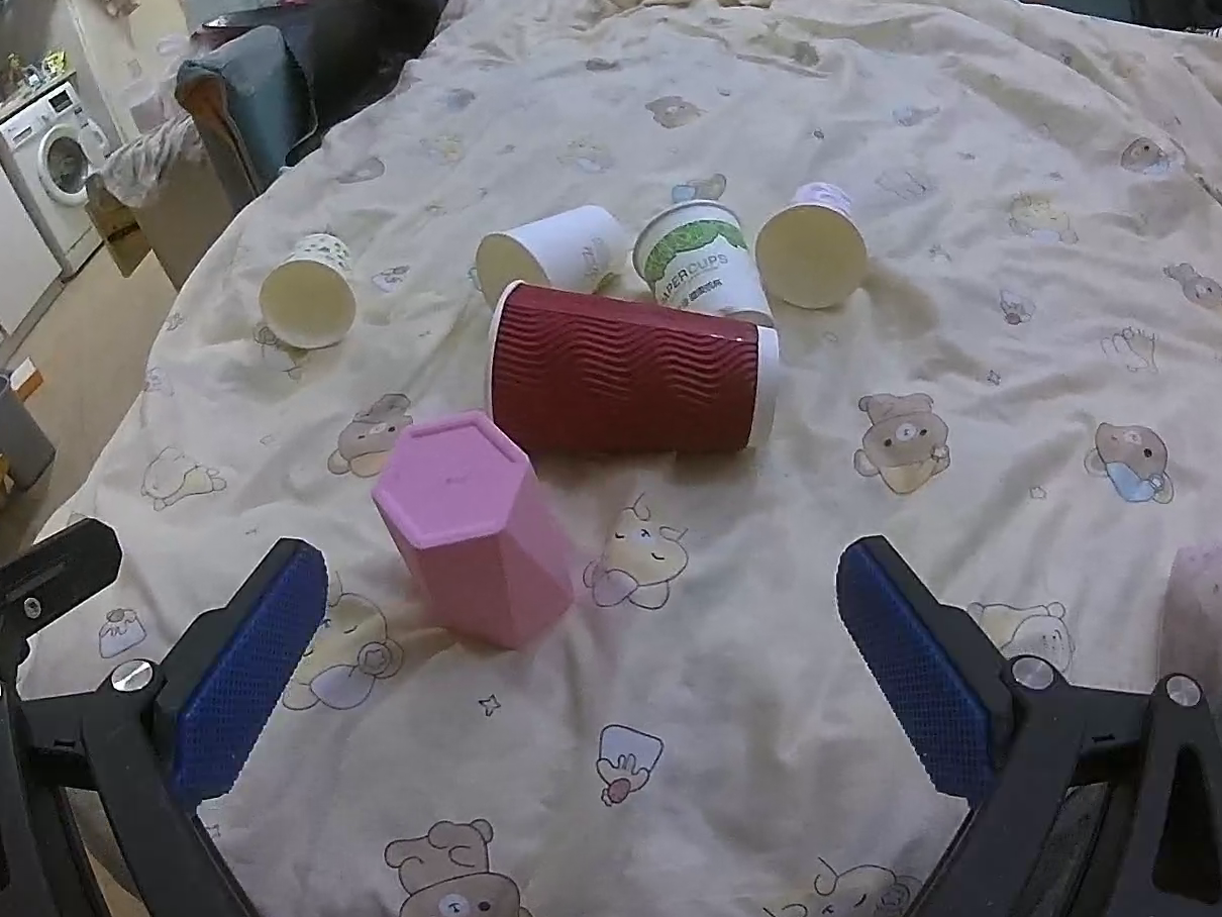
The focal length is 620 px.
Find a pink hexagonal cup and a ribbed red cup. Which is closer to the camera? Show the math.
Pink hexagonal cup: pixel (474, 526), depth ~ 18.4 cm
Ribbed red cup: pixel (586, 372), depth ~ 27.3 cm
Compare the depths: 18.4 < 27.3
Closer: pink hexagonal cup
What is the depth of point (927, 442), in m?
0.28
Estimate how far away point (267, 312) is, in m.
0.40
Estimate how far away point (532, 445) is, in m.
0.29
